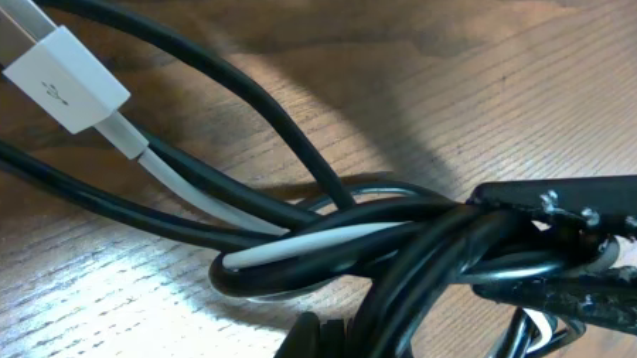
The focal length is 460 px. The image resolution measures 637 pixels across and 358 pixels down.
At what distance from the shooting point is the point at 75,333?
112 millimetres

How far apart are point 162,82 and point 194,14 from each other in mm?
19

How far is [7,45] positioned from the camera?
7.9cm

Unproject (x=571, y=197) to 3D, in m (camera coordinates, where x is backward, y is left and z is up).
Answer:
(-0.075, -0.043, -0.003)

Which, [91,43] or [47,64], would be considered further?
[91,43]

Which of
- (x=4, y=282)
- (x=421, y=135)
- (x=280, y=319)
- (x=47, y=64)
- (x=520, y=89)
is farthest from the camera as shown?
(x=520, y=89)

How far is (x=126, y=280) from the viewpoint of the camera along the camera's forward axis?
0.12m

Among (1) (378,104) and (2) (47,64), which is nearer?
(2) (47,64)

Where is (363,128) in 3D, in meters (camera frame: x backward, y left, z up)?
(-0.150, -0.015, 0.017)

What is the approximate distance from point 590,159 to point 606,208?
0.657 ft

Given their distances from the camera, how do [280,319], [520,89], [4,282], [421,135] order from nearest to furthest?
[4,282] → [280,319] → [421,135] → [520,89]

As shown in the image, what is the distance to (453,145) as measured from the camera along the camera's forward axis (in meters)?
0.18

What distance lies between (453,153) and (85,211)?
0.13 m

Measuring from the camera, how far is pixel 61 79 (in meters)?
0.08

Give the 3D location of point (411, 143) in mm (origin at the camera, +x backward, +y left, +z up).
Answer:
(-164, -33, 13)

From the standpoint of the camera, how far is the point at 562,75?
0.21m

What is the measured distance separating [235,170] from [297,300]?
49 millimetres

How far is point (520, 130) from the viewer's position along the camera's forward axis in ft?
0.66

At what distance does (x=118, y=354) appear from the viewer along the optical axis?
118mm

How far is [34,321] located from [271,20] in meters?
0.09

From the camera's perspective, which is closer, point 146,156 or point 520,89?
point 146,156

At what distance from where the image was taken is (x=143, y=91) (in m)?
0.11

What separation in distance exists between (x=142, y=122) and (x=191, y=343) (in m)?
0.06
